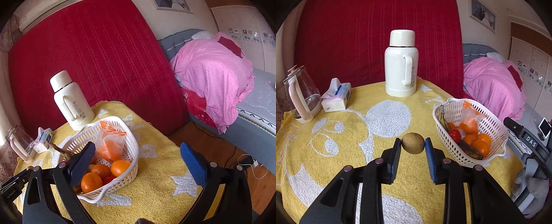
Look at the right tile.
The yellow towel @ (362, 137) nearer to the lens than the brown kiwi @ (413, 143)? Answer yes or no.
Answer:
No.
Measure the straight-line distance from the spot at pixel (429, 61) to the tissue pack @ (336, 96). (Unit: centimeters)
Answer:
Just about 84.6cm.
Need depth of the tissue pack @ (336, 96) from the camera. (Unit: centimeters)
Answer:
Looks like 28.2cm.
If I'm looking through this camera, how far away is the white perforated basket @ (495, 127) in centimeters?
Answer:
21.2cm.
